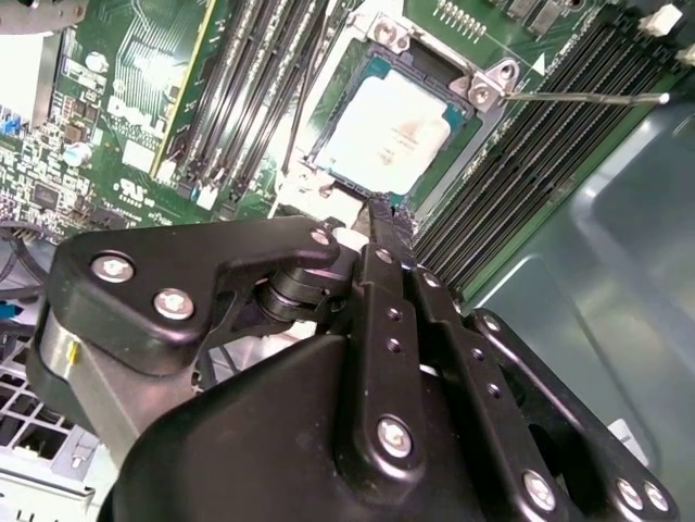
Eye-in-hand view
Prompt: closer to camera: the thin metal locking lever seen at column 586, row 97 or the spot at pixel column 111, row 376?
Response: The spot at pixel column 111, row 376

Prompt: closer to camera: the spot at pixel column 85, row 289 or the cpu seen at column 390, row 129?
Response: The spot at pixel column 85, row 289

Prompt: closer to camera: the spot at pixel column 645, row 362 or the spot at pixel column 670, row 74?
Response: The spot at pixel column 645, row 362

